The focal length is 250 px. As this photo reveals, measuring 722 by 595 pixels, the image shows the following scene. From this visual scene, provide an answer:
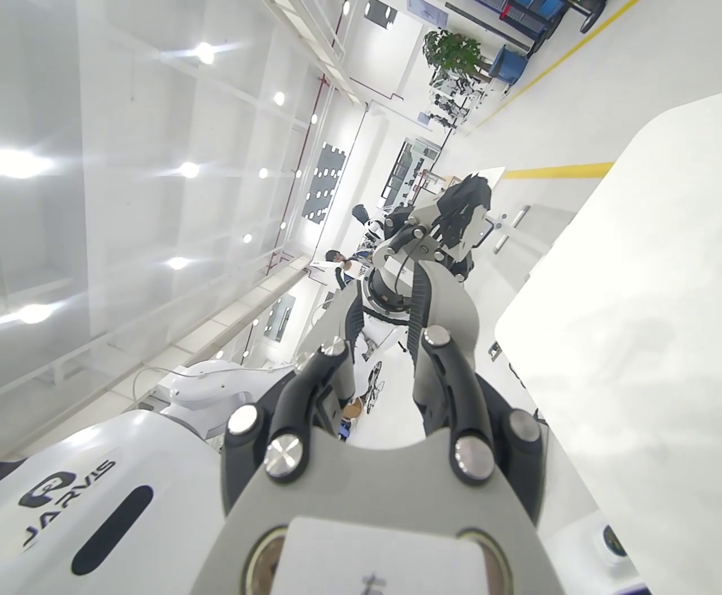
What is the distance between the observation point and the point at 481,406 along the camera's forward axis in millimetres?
70

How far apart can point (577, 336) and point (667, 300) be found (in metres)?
0.14

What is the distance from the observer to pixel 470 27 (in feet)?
13.02

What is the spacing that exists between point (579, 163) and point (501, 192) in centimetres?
106.9

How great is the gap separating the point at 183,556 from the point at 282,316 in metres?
8.02

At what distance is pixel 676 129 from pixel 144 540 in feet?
3.20

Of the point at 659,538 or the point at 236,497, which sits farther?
the point at 659,538

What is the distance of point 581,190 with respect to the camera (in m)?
1.61

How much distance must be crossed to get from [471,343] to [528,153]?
3.20 metres

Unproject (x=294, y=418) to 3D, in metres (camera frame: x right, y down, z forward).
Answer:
(-0.023, 0.037, 0.065)

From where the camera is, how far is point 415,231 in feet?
0.67

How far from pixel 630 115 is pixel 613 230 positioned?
1.70 m

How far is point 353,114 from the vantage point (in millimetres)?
7769

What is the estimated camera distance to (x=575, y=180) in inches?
66.97

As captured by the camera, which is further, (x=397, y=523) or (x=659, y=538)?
(x=659, y=538)

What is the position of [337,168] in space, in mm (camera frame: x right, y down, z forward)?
(-1498, -3572, 8194)

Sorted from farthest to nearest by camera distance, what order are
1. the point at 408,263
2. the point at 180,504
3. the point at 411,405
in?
the point at 411,405, the point at 180,504, the point at 408,263

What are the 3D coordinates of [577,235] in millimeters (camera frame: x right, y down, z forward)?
(443, -96, 572)

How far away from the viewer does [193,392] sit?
0.44 m

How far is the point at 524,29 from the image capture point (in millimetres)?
3728

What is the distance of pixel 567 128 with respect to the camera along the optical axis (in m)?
2.10

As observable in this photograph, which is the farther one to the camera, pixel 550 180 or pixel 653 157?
pixel 550 180

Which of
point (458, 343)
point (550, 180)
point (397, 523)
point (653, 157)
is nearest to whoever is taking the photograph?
point (397, 523)
